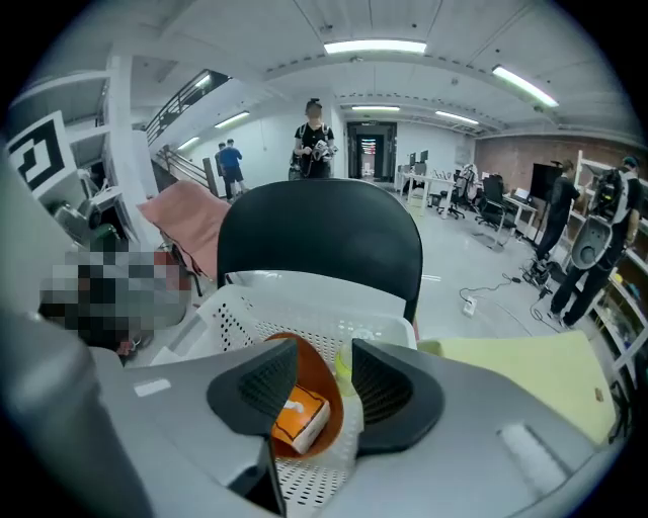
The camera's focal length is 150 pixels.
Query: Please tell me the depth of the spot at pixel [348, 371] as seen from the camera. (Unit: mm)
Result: About 192 millimetres.
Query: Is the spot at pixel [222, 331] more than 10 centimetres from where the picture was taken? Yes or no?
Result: Yes.
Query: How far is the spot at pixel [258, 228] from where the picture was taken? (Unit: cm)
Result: About 29.7 centimetres.
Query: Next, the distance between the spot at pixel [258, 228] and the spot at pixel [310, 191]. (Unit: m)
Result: About 0.128 metres.
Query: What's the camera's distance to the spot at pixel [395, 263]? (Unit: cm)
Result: About 24.3 centimetres.
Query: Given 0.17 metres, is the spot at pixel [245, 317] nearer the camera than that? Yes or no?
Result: No.
